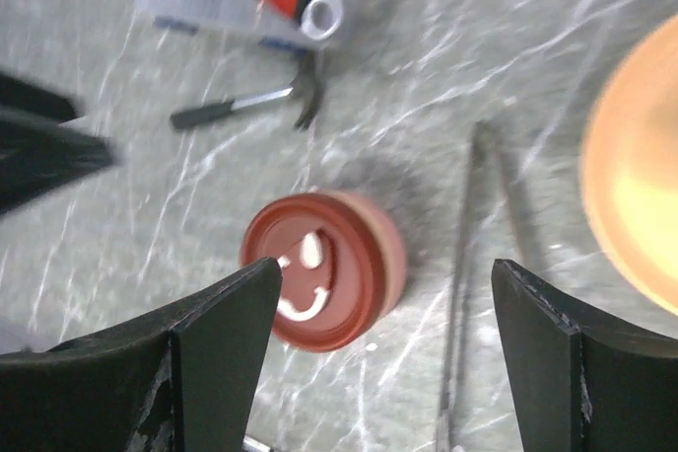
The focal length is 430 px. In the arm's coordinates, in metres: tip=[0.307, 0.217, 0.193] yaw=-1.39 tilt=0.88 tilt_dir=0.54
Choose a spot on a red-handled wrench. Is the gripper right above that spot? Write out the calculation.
Red-handled wrench: at (309, 3)
Where the gripper would land: (492, 225)
Offset right in the picture ≈ -0.115 m
Offset up in the picture ≈ 0.155 m
Picture right, in the arm's axes = (cos(yaw), sin(yaw)) = (cos(-1.39), sin(-1.39)) = (0.180, -0.984)
Picture up, in the arm's axes = (-sin(yaw), cos(yaw)) = (0.984, 0.180)
Move = offset right × picture right + offset up × picture up = -0.115 × (0.180, -0.984) + 0.155 × (0.984, 0.180) = (0.132, 0.141) m
New position = tip + move = (0.307, 0.217) + (0.132, 0.141) = (0.439, 0.358) m
Length of the move = √(0.132² + 0.141²) = 0.193 m
Lined up (within 0.02 m)? 0.193 ≥ 0.02, so no
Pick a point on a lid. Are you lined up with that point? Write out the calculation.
Lid: at (309, 232)
Where the gripper would land: (492, 225)
Offset right in the picture ≈ -0.111 m
Offset up in the picture ≈ -0.003 m
Picture right, in the arm's axes = (cos(yaw), sin(yaw)) = (cos(-1.39), sin(-1.39)) = (0.180, -0.984)
Picture up, in the arm's axes = (-sin(yaw), cos(yaw)) = (0.984, 0.180)
Move = offset right × picture right + offset up × picture up = -0.111 × (0.180, -0.984) + (-0.003) × (0.984, 0.180) = (-0.023, 0.109) m
New position = tip + move = (0.307, 0.217) + (-0.023, 0.109) = (0.284, 0.326) m
Length of the move = √((-0.023)² + 0.109²) = 0.111 m
Lined up (within 0.02 m)? 0.111 ≥ 0.02, so no
